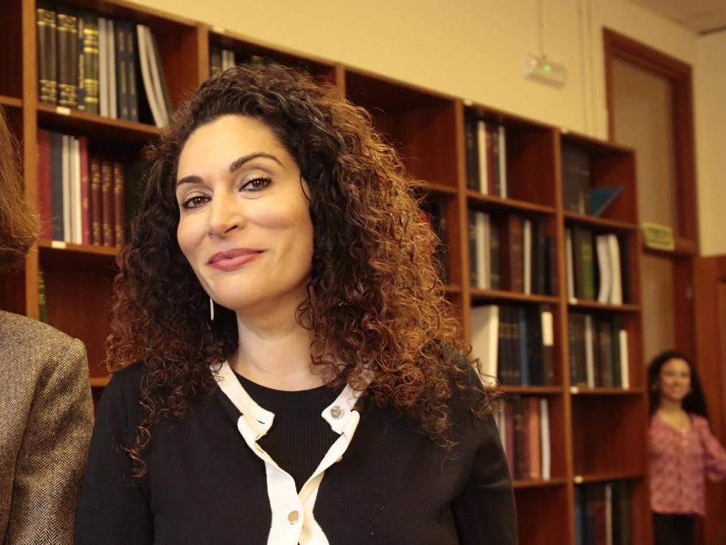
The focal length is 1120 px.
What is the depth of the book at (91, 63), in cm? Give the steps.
Endpoints: (89, 13), (90, 112)
Actual span ≈ 28.8 cm
Span in pixels = √((90 - 89)² + (112 - 13)²) = 99 px
Depth = focal length · actual span / span in pixels = 1120 · 28.8 / 99 = 325.8 cm
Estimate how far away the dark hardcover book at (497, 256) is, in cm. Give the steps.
Endpoints: (497, 219), (496, 289)
Actual span ≈ 29.4 cm
Span in pixels = √((497 - 496)² + (289 - 219)²) = 70 px
Depth = focal length · actual span / span in pixels = 1120 · 29.4 / 70 = 470.4 cm
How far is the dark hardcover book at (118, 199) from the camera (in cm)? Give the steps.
Endpoints: (119, 162), (118, 247)
Actual span ≈ 25.4 cm
Span in pixels = √((119 - 118)² + (247 - 162)²) = 85 px
Depth = focal length · actual span / span in pixels = 1120 · 25.4 / 85 = 334.7 cm
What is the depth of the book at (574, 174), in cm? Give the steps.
Endpoints: (575, 146), (577, 213)
Actual span ≈ 31.1 cm
Span in pixels = √((577 - 575)² + (213 - 146)²) = 67 px
Depth = focal length · actual span / span in pixels = 1120 · 31.1 / 67 = 519.9 cm
